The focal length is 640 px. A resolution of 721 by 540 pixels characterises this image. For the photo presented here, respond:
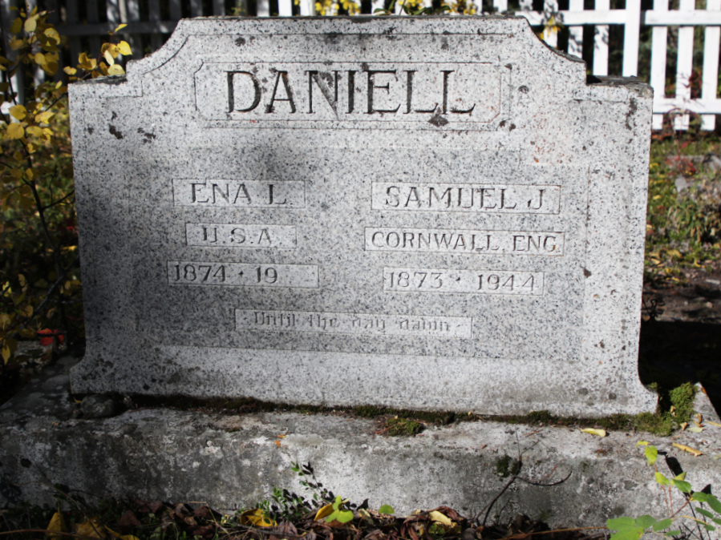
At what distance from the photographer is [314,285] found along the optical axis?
2.22 meters

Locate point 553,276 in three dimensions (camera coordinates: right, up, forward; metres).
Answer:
(0.64, -0.02, 2.12)

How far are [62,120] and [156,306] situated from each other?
5831 mm

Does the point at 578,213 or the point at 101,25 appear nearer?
the point at 578,213

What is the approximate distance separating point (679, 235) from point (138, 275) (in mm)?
3852

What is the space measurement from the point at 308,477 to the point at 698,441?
4.17ft

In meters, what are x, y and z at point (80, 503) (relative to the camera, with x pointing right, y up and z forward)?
(-0.97, -0.81, 2.24)

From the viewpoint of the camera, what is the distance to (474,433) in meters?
2.13

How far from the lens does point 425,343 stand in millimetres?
2221

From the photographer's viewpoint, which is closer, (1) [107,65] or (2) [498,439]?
(2) [498,439]

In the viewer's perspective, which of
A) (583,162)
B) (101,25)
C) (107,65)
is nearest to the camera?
(583,162)

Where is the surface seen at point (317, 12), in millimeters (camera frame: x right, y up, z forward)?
(-336, 2044, 5096)

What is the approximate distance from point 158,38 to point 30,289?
4.88 meters

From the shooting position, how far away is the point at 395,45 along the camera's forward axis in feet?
6.56

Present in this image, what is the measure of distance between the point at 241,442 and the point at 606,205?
1412 mm

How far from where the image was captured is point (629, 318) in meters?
2.11

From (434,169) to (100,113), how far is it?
1.13m

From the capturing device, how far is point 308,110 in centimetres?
208

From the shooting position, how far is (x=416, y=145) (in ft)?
6.75

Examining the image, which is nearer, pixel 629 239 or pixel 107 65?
pixel 629 239

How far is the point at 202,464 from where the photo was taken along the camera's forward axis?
2150 mm

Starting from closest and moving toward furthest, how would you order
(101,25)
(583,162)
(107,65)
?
(583,162) < (107,65) < (101,25)

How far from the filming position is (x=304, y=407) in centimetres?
231
